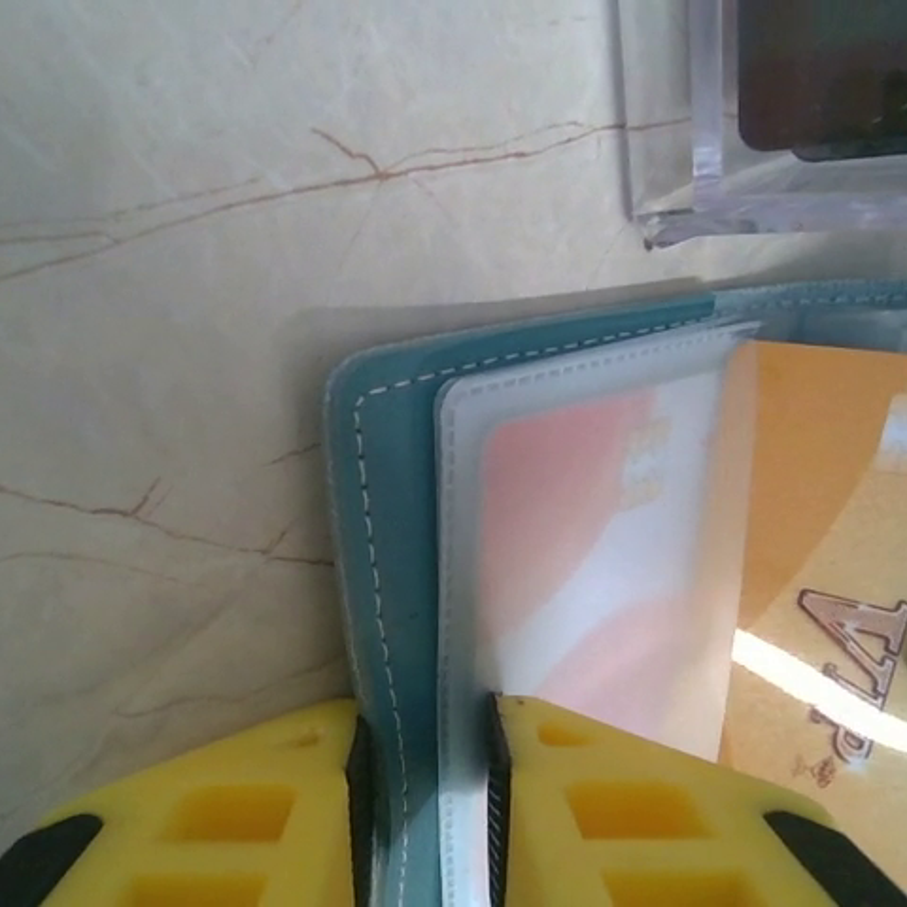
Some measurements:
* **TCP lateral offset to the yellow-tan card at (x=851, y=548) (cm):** right 6
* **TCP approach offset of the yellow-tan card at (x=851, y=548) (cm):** 2
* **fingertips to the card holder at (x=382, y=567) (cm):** 3
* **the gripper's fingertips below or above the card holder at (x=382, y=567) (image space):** below
